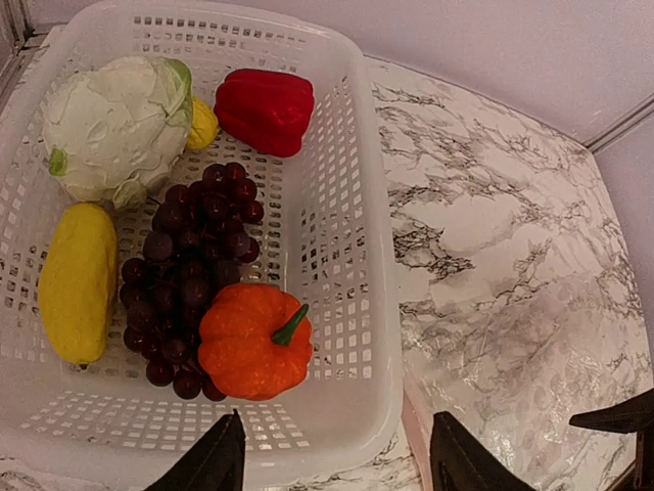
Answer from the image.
**If the pale whitish-green cauliflower started tipping sideways toward the red pepper located at column 266, row 110, which side of the pale whitish-green cauliflower, left or right as the camera sees it, would need a brace?**
Right.

**If the gripper's shell got scuffed by the red pepper located at column 266, row 110, which side, right or left in the camera's view, would the scuff least likely be on?**
Right.

**To turn away from the pale whitish-green cauliflower, should the wrist camera pan left or right?**
Right.

